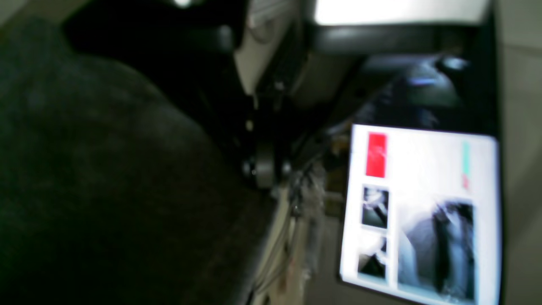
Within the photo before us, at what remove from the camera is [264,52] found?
46.8cm

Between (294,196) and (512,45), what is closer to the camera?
(294,196)

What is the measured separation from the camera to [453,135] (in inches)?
21.86

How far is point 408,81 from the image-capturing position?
617 millimetres

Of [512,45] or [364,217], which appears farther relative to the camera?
[512,45]

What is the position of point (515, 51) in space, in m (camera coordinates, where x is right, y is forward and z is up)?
(1.407, 1.231, 0.574)

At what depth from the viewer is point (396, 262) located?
50.2 cm

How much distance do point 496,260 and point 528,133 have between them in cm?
120.4

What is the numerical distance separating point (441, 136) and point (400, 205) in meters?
0.202

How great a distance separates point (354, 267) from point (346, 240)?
0.054 m

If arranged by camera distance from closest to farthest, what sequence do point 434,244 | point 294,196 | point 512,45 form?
point 434,244 → point 294,196 → point 512,45

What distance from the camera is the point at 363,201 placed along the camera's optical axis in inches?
21.71

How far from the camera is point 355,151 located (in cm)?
59.2

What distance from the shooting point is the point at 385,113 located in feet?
1.984

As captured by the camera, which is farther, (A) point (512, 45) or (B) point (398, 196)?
(A) point (512, 45)

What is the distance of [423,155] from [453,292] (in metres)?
0.294

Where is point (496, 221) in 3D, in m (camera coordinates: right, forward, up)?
(0.489, 0.486, -0.151)

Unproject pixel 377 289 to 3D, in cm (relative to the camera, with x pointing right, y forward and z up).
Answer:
(23.1, 49.5, -30.0)

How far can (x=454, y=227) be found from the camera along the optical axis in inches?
19.68

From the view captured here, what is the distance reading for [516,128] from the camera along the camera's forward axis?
1.195 meters

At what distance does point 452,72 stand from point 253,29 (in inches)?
21.37

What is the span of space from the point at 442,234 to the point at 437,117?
0.926 feet

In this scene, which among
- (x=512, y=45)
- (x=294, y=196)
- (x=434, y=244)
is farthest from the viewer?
(x=512, y=45)
